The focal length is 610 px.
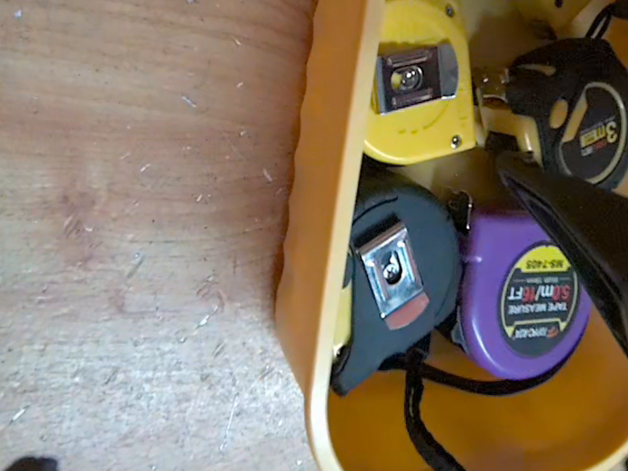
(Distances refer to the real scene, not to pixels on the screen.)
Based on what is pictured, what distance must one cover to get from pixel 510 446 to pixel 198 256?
0.139 metres

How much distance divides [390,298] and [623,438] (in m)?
0.116

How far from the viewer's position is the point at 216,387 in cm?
24.3

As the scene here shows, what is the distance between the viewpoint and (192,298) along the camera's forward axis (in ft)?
0.746

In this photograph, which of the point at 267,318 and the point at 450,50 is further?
the point at 267,318

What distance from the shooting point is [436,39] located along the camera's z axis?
0.674 ft

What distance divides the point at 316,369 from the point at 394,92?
0.292 ft

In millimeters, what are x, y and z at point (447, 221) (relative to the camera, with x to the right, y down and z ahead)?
(50, -6, 225)

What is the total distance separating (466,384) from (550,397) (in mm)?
38

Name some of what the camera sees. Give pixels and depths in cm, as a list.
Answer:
- black strap (449,461): 21.7 cm
- yellow storage box (535,441): 25.1 cm

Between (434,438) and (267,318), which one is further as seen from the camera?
(267,318)

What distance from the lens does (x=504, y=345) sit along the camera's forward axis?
0.810 feet

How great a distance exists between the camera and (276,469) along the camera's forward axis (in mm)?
266

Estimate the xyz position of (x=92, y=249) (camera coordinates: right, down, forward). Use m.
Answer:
(-0.074, 0.003, 0.207)

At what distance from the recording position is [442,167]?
9.75 inches

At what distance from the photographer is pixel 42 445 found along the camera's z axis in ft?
0.723

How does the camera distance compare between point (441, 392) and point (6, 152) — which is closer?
point (6, 152)

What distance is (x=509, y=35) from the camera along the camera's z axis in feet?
0.781
